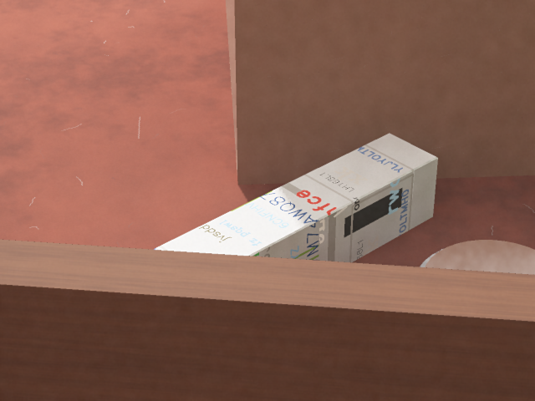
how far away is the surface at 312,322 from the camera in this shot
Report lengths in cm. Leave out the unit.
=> 31.7
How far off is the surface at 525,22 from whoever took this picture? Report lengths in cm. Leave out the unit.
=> 73.4
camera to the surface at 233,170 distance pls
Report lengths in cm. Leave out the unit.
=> 80.0
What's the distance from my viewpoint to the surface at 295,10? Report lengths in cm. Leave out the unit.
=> 72.1
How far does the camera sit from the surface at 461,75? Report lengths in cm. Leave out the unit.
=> 75.1
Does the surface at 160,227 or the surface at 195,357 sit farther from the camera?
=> surface at 160,227
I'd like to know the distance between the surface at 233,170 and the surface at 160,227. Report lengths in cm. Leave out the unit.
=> 7.9
